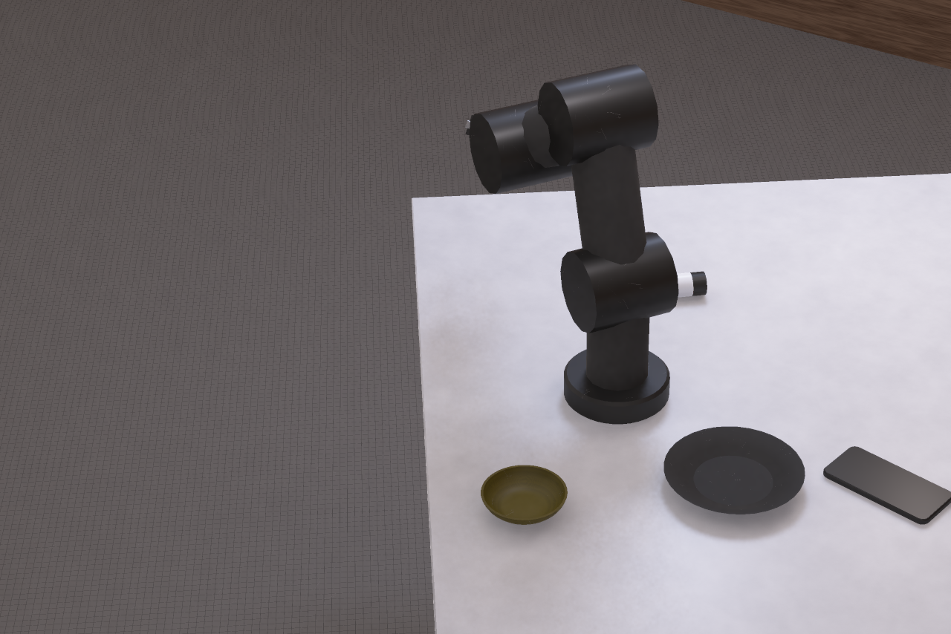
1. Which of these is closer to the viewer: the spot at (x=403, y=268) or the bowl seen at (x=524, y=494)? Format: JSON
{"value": "bowl seen at (x=524, y=494)"}
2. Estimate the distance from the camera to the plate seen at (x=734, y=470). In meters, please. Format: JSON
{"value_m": 2.42}
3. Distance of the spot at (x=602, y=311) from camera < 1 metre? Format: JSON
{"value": false}
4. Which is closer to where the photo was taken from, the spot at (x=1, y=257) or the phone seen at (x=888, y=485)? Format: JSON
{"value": "phone seen at (x=888, y=485)"}
